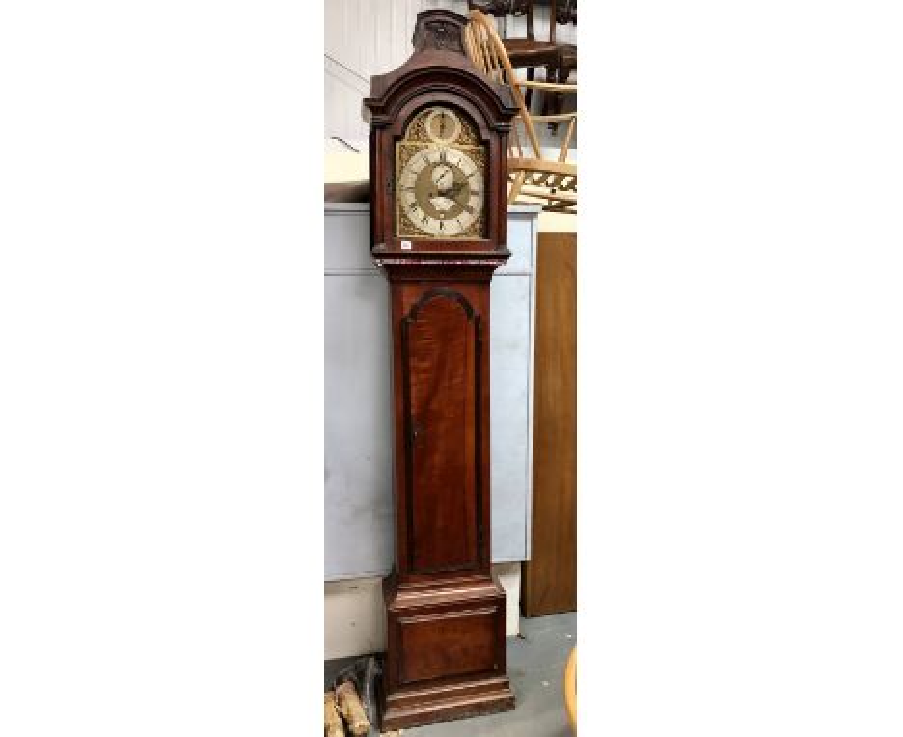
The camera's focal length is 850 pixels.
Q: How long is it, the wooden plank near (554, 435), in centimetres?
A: 150.3cm.
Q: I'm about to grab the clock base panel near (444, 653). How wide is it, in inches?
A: 16.1in.
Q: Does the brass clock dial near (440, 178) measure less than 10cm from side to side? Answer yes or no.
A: No.
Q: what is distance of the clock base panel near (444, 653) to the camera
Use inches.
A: 113.6in.
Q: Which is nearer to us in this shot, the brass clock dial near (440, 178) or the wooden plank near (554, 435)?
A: The brass clock dial.
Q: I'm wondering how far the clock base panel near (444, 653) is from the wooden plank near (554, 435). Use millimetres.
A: 962mm.
